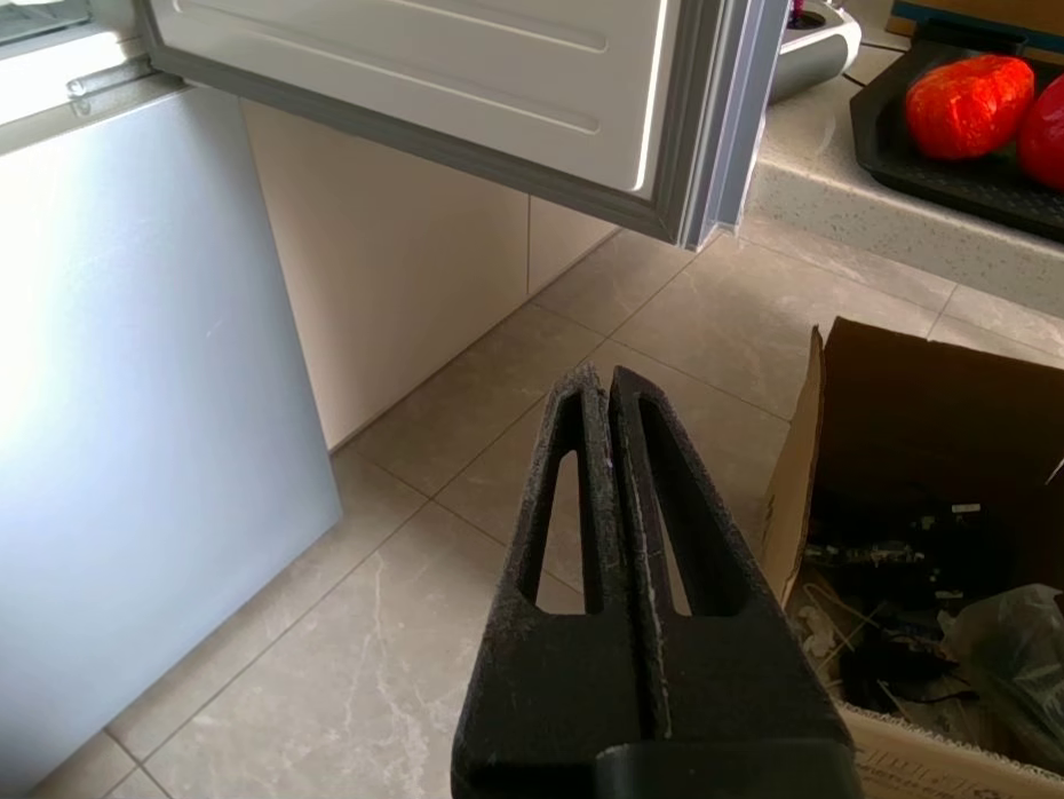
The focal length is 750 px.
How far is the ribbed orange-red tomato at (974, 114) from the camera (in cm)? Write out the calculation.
Real size: about 7.0 cm
Opposite edges: (961, 61), (984, 154)
Apparent size = sqrt((984 - 961)^2 + (154 - 61)^2) = 96 px
Depth = focal length * real size / apparent size = 750 * 7.0 / 96 = 54.7 cm
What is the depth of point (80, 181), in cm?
72.3
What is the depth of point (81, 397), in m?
0.82
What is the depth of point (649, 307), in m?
1.84
